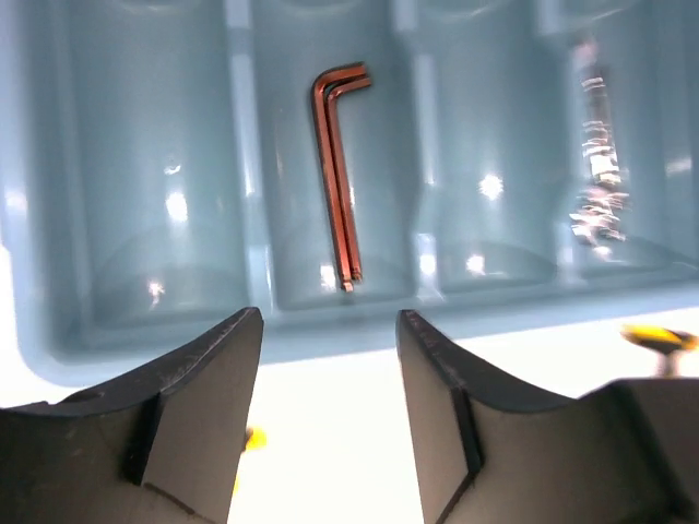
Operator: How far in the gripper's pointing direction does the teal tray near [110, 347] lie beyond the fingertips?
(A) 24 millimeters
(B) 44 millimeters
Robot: B
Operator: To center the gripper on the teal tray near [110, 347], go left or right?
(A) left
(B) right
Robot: A
